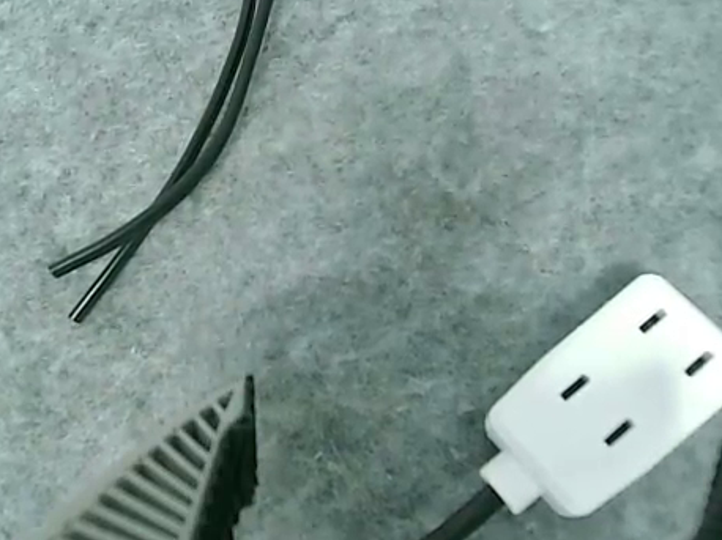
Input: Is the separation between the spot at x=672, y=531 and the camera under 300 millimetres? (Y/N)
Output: Y
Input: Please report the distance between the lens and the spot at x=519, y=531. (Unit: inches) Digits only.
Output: 6.3
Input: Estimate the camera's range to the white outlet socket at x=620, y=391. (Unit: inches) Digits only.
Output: 5.9
